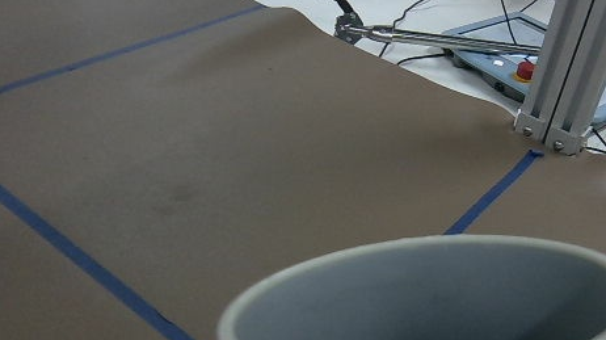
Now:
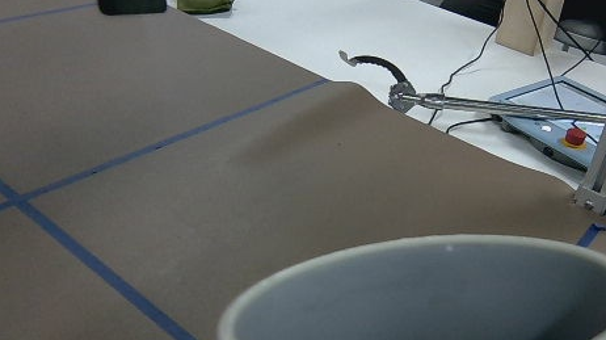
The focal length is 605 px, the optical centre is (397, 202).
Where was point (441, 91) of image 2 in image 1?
[392, 24]
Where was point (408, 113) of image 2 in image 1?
[357, 45]
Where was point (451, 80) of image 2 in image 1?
[405, 16]
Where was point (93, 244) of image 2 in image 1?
out of view
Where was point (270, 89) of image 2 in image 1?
[201, 14]
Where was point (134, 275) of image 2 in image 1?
[31, 196]
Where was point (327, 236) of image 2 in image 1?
[248, 160]
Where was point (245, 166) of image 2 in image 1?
[166, 89]
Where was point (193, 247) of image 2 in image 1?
[100, 169]
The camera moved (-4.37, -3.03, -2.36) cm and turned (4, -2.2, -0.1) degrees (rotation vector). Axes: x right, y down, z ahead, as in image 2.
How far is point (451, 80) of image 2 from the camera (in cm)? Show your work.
In image 1: (405, 16)
Lens distortion: small
Without the rotation = (405, 16) rotated by (-4, 2.2, 0.1) degrees = (428, 61)
Parallax in x = 428 − 451 = -23 px
Pixels from centre = 428 − 397 = 31 px
Depth = (focal length × move right − pixels from centre × move ahead) / parallax = (605 × (-4.37) − 31 × (-2.36)) / (-23) = (-2643.85 − (-73.16)) / (-23) = -2570.69 / (-23) = 111.8 cm
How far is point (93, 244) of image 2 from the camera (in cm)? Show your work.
In image 1: out of view, so can't triangulate
Depth by eye ≈ 49.2 cm
